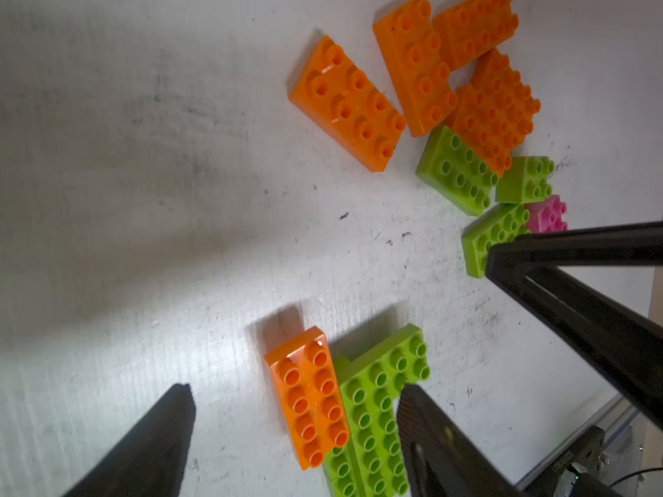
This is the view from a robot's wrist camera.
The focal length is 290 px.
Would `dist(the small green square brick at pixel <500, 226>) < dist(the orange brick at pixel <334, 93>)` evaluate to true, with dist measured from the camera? No.
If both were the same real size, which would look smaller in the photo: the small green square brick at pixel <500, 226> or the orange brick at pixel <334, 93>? The small green square brick.
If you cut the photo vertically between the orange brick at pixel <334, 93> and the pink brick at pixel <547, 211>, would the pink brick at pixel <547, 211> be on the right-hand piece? Yes.
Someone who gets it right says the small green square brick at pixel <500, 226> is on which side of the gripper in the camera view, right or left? Right.
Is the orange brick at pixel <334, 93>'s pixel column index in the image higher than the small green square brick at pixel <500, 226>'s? No.
